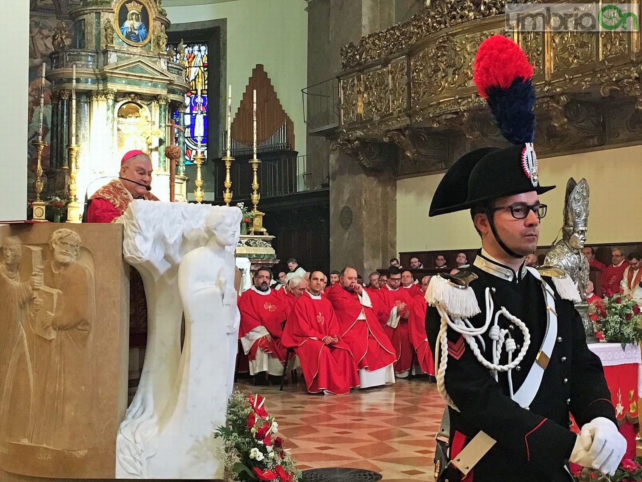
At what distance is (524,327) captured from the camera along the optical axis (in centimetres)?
235

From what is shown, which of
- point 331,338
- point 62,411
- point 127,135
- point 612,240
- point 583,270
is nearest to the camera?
point 62,411

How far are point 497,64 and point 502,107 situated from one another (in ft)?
0.44

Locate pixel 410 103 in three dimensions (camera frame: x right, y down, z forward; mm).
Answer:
(1655, -2536, 15008)

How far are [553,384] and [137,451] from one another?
2.92 m

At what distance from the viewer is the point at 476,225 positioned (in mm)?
2441

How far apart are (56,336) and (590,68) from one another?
9362 millimetres

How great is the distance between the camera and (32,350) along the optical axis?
4727 mm

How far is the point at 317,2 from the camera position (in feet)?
71.3

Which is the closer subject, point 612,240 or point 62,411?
point 62,411

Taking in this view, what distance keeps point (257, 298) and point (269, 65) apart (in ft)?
43.5

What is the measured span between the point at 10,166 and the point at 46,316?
1.83 meters

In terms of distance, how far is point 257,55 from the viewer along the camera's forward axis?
926 inches

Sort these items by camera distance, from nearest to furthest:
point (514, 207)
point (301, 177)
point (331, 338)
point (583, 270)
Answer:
point (514, 207) → point (583, 270) → point (331, 338) → point (301, 177)

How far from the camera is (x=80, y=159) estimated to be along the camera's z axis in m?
17.6

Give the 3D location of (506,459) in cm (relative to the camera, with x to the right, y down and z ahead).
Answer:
(53, 62, 230)

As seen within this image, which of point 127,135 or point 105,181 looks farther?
point 127,135

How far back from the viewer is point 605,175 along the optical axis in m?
13.3

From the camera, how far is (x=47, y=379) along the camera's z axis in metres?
4.66

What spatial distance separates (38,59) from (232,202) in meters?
6.28

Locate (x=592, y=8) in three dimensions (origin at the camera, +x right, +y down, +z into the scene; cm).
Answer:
(393, -336, 1176)

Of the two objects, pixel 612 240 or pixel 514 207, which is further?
pixel 612 240

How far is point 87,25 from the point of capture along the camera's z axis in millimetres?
18500
